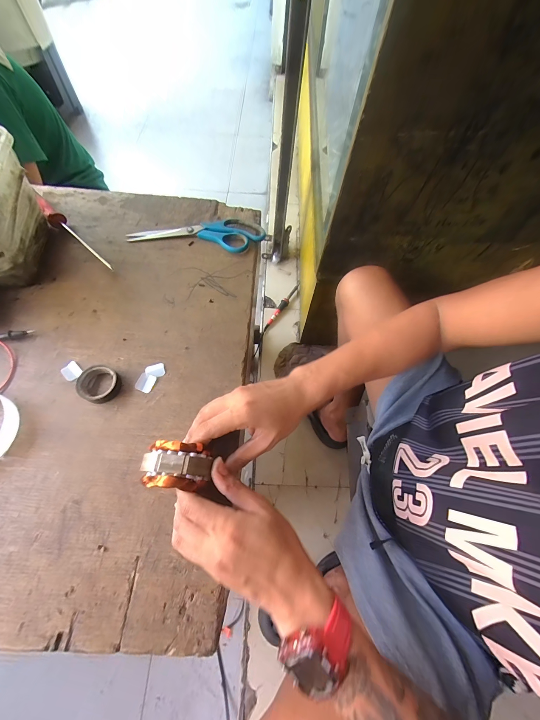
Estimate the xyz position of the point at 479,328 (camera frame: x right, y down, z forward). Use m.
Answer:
(0.241, -0.036, 0.309)

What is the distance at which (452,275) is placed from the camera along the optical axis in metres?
0.60

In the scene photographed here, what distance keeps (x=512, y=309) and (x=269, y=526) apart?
0.32 m

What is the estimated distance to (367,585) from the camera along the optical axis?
36.8 cm

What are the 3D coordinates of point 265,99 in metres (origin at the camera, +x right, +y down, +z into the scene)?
(-0.039, -2.051, 2.118)

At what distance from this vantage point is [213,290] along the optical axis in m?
0.43

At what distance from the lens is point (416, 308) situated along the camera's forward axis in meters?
0.37

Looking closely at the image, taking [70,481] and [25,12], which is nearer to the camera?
[70,481]

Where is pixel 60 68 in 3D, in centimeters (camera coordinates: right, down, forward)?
(-132.0, -183.0, 168.9)

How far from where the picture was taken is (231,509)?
24.6cm

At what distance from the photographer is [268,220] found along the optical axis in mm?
1258

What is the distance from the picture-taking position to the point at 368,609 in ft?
1.15

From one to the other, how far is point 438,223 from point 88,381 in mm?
637

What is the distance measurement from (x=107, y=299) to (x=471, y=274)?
2.390 ft

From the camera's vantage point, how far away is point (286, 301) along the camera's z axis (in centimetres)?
100.7

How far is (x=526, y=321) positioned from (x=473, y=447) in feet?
0.45

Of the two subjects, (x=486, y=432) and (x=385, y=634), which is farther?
(x=385, y=634)

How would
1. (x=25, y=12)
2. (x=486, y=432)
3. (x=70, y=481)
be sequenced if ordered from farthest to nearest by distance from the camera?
1. (x=25, y=12)
2. (x=70, y=481)
3. (x=486, y=432)

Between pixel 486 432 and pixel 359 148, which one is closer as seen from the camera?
pixel 486 432

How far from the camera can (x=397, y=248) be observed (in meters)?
0.55

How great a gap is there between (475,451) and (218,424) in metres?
0.27

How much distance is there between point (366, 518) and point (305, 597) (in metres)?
0.23

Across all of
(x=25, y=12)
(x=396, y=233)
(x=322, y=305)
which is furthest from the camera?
(x=25, y=12)
